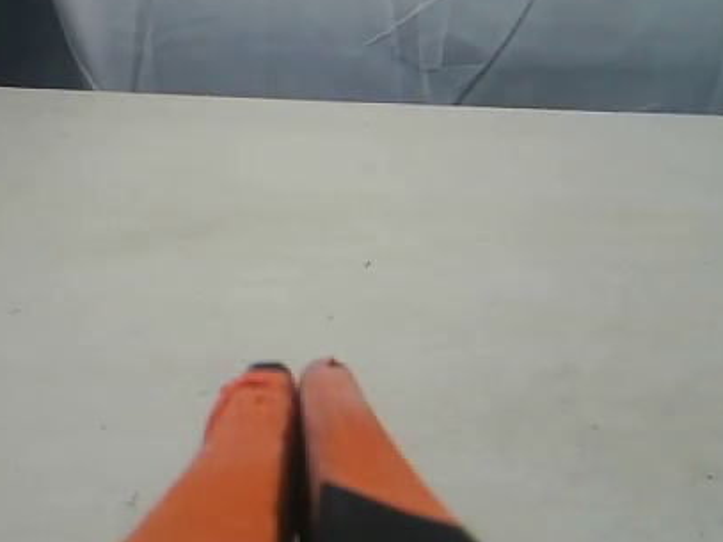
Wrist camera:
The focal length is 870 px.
Q1. Which is farther from the spot the photo was taken from, the point at [111, 13] or the point at [709, 445]?
A1. the point at [111, 13]

Q2. camera to the point at [464, 201] distance pls
I need it in cm.
A2. 57.3 cm

Q3. For this image, determine the depth of the point at [423, 363]. I need it in cm.
A3. 43.4 cm

Q4. depth from camera for the point at [219, 87]
I need it in cm.
A4. 75.8 cm

Q5. Distance of the point at [43, 175] from camera < 30 cm?
A5. no

Q6. How far is the point at [258, 295] from where the picture was taken, in cm?
A6. 46.6 cm

